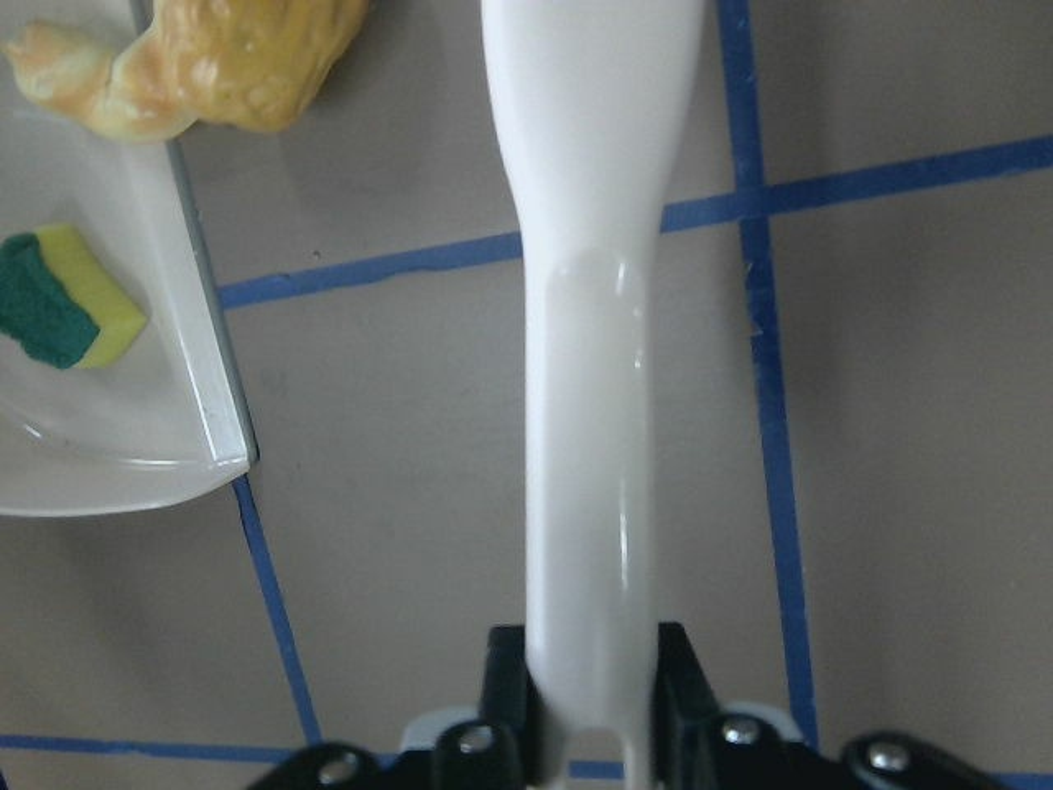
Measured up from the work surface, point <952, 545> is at 0.0 inches.
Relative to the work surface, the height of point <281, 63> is 1.6 inches.
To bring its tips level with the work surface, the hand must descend 5.7 inches.
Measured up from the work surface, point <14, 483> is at 1.2 inches.
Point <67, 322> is 1.0 inches above the work surface.
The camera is 11.0 inches above the work surface.
